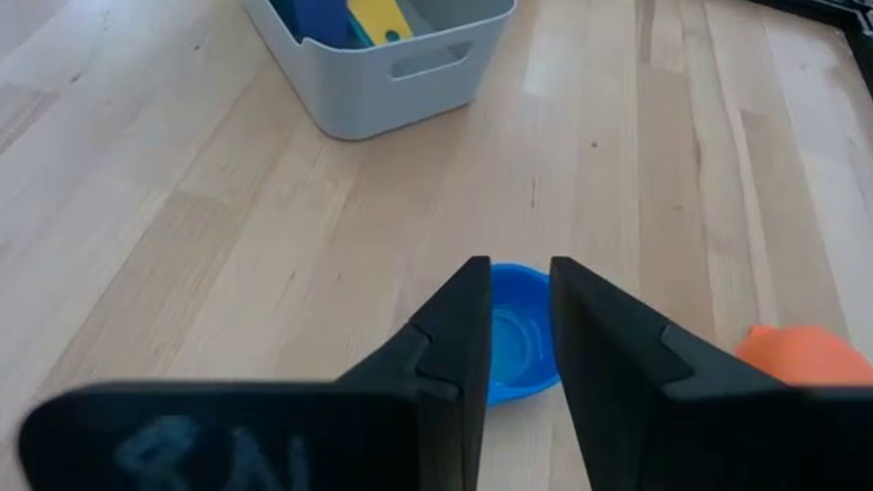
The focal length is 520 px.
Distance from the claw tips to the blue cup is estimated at 167mm.
